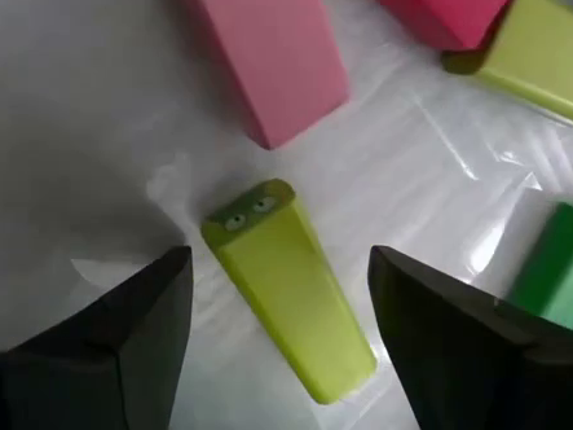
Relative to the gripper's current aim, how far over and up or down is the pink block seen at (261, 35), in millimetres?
5 mm left, 56 mm up
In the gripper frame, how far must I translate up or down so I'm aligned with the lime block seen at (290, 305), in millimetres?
12 mm down
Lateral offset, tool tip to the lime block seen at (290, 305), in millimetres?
5 mm right
